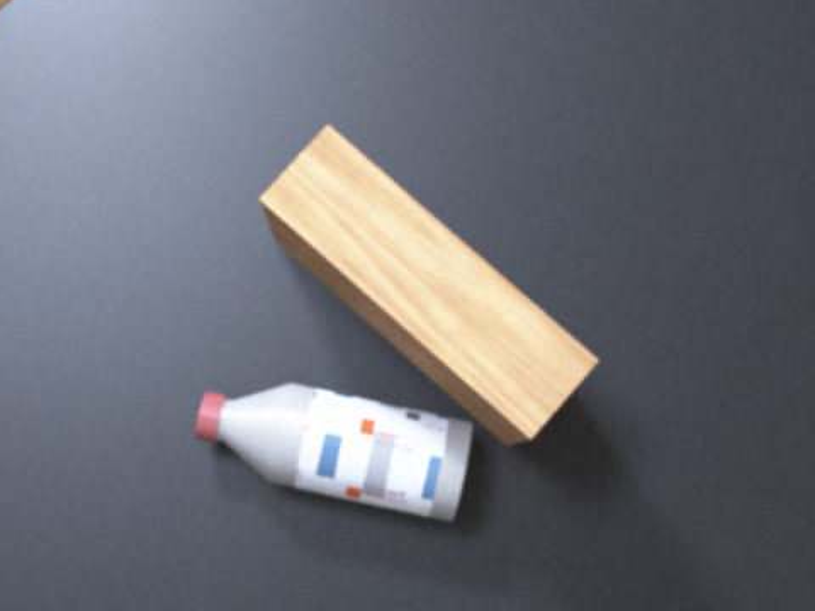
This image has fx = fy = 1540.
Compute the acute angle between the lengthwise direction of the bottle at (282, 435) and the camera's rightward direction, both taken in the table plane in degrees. 12 degrees
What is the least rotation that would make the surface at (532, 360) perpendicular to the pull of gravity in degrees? 0 degrees
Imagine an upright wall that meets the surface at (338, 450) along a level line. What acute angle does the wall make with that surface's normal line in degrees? 7 degrees
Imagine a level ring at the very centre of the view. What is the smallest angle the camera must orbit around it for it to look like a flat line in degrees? 83 degrees
